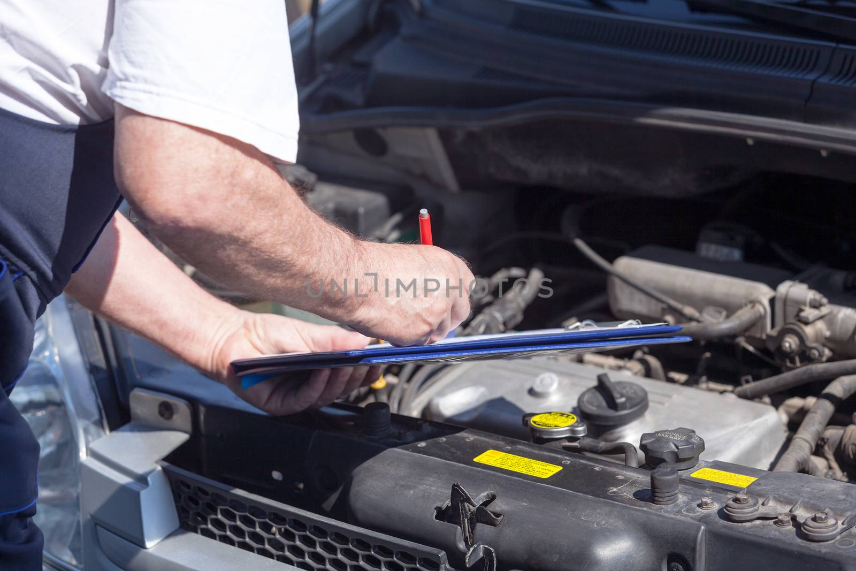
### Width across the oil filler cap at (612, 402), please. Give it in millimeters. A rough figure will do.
60 millimeters

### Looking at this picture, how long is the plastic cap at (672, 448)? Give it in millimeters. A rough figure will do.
48 millimeters

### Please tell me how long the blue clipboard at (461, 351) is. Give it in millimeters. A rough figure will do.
337 millimeters

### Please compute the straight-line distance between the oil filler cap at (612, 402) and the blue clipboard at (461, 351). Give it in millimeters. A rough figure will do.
215 millimeters

